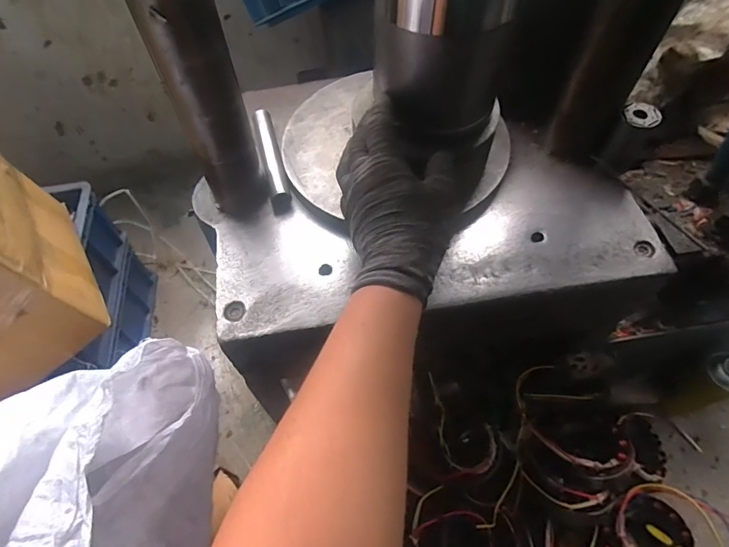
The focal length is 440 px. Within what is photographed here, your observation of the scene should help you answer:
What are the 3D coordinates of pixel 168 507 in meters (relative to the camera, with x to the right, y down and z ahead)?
(-0.191, 0.227, 0.414)

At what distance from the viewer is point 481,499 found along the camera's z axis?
26.15 inches

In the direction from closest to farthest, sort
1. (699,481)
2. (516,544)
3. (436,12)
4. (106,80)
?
(436,12), (516,544), (699,481), (106,80)

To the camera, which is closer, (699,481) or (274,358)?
(274,358)

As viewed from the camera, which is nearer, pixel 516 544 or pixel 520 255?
pixel 520 255

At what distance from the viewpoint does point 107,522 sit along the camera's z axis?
1.451 ft

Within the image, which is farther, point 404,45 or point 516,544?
point 516,544

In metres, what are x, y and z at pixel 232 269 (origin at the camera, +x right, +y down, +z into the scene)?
(-0.142, -0.005, 0.462)

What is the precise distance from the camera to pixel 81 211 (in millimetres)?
718

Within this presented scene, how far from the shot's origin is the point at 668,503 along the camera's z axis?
725 mm

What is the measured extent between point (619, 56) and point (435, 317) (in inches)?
18.23

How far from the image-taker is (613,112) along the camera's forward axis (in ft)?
1.53

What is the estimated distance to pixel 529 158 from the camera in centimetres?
53.7

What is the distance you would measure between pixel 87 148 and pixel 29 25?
28.3 centimetres

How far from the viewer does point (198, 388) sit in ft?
1.28

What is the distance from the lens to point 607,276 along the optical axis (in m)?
0.45

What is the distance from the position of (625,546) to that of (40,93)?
4.606 ft

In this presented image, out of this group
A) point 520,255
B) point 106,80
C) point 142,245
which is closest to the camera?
point 520,255

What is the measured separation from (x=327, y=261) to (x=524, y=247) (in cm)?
20.5

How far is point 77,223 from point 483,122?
2.143ft

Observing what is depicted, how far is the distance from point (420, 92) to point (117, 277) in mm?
672

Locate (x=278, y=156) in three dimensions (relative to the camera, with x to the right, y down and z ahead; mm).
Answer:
(-105, -141, 527)

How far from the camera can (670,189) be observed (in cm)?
61.1
